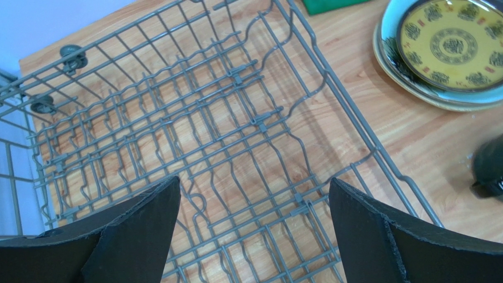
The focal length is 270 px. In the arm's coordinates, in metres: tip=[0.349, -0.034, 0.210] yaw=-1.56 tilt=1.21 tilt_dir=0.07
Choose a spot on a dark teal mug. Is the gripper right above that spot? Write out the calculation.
Dark teal mug: pixel (495, 154)
Where the gripper would land: (279, 217)
Offset right in the image ≈ 0.233 m
Offset up in the image ≈ 0.060 m
Image right, in the arm's axes = (cos(yaw), sin(yaw)) = (cos(-1.56), sin(-1.56)) = (0.011, -1.000)
Image up, in the arm's axes = (-sin(yaw), cos(yaw)) = (1.000, 0.011)
Move = offset right × image right + offset up × image up = 0.233 × (0.011, -1.000) + 0.060 × (1.000, 0.011) = (0.063, -0.232) m
New position = tip + move = (0.349, -0.034) + (0.063, -0.232) = (0.412, -0.266) m
Distance to move = √(0.063² + (-0.232)²) = 0.240 m
Lined up (within 0.02 m)? 0.240 ≥ 0.02, so no
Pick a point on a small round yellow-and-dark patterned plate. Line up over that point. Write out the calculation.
Small round yellow-and-dark patterned plate: pixel (456, 33)
Where the gripper would land: (279, 217)
Offset right in the image ≈ 0.239 m
Offset up in the image ≈ 0.231 m
Image right, in the arm's axes = (cos(yaw), sin(yaw)) = (cos(-1.56), sin(-1.56)) = (0.011, -1.000)
Image up, in the arm's axes = (-sin(yaw), cos(yaw)) = (1.000, 0.011)
Move = offset right × image right + offset up × image up = 0.239 × (0.011, -1.000) + 0.231 × (1.000, 0.011) = (0.234, -0.236) m
New position = tip + move = (0.349, -0.034) + (0.234, -0.236) = (0.583, -0.270) m
Distance to move = √(0.234² + (-0.236)²) = 0.332 m
Lined up to begin with (within 0.02 m)? 0.332 ≥ 0.02, so no
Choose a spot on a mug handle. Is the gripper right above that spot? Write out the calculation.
Mug handle: pixel (499, 186)
Where the gripper would land: (279, 217)
Offset right in the image ≈ 0.214 m
Offset up in the image ≈ 0.022 m
Image right, in the arm's axes = (cos(yaw), sin(yaw)) = (cos(-1.56), sin(-1.56)) = (0.011, -1.000)
Image up, in the arm's axes = (-sin(yaw), cos(yaw)) = (1.000, 0.011)
Move = offset right × image right + offset up × image up = 0.214 × (0.011, -1.000) + 0.022 × (1.000, 0.011) = (0.024, -0.214) m
New position = tip + move = (0.349, -0.034) + (0.024, -0.214) = (0.373, -0.248) m
Distance to move = √(0.024² + (-0.214)²) = 0.215 m
Lined up (within 0.02 m)? 0.215 ≥ 0.02, so no
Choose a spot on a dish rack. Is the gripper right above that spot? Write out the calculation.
Dish rack: pixel (201, 97)
Where the gripper would land: (279, 217)
Offset right in the image ≈ -0.109 m
Offset up in the image ≈ 0.168 m
Image right, in the arm's axes = (cos(yaw), sin(yaw)) = (cos(-1.56), sin(-1.56)) = (0.011, -1.000)
Image up, in the arm's axes = (-sin(yaw), cos(yaw)) = (1.000, 0.011)
Move = offset right × image right + offset up × image up = -0.109 × (0.011, -1.000) + 0.168 × (1.000, 0.011) = (0.167, 0.111) m
New position = tip + move = (0.349, -0.034) + (0.167, 0.111) = (0.516, 0.077) m
Distance to move = √(0.167² + 0.111²) = 0.201 m
Lined up (within 0.02 m)? 0.201 ≥ 0.02, so no
